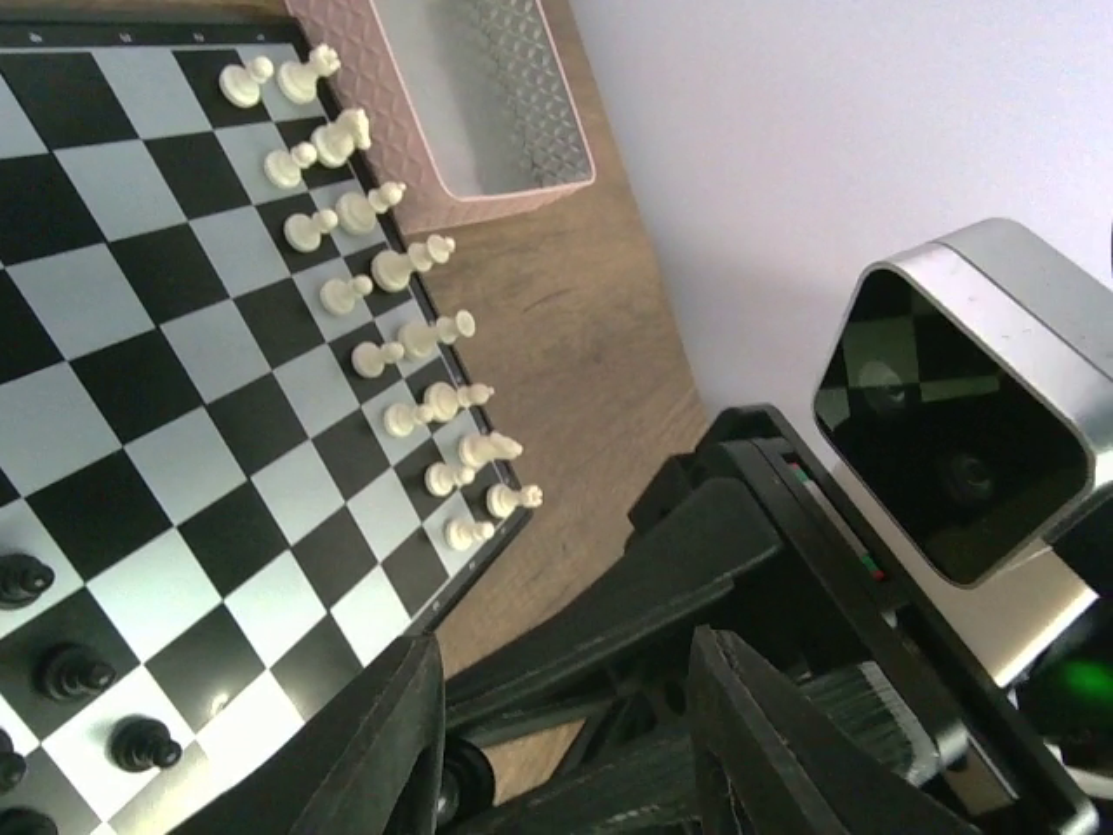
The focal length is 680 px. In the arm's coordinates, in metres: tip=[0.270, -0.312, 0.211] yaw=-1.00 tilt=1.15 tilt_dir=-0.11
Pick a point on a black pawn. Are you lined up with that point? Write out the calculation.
Black pawn: pixel (141, 747)
Where the gripper would land if lowered straight down: (57, 673)
Error right in the image ≈ 0.026 m
Error up in the image ≈ -0.020 m
Image right, in the arm's axes = (cos(yaw), sin(yaw)) = (cos(-1.00), sin(-1.00)) = (0.540, -0.841)
Image up, in the arm's axes = (-sin(yaw), cos(yaw)) = (0.841, 0.540)
Move = error right * image right + error up * image up = 0.026 * (0.540, -0.841) + (-0.020) * (0.841, 0.540) = (-0.003, -0.033) m
Target = tip + move = (0.270, -0.312) + (-0.003, -0.033) = (0.267, -0.345) m
Length of the move = sqrt((-0.003)^2 + (-0.033)^2) = 0.033 m
Lined up (within 0.02 m)? 0.033 >= 0.02, so no
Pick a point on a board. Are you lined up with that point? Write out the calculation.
Board: pixel (218, 500)
Where the gripper would land if lowered straight down: (57, 673)
Error right in the image ≈ 0.040 m
Error up in the image ≈ 0.060 m
Image right, in the arm's axes = (cos(yaw), sin(yaw)) = (cos(-1.00), sin(-1.00)) = (0.540, -0.841)
Image up, in the arm's axes = (-sin(yaw), cos(yaw)) = (0.841, 0.540)
Move = error right * image right + error up * image up = 0.040 * (0.540, -0.841) + 0.060 * (0.841, 0.540) = (0.072, -0.001) m
Target = tip + move = (0.270, -0.312) + (0.072, -0.001) = (0.342, -0.313) m
Length of the move = sqrt(0.072^2 + (-0.001)^2) = 0.072 m
Lined up (within 0.02 m)? 0.072 >= 0.02, so no
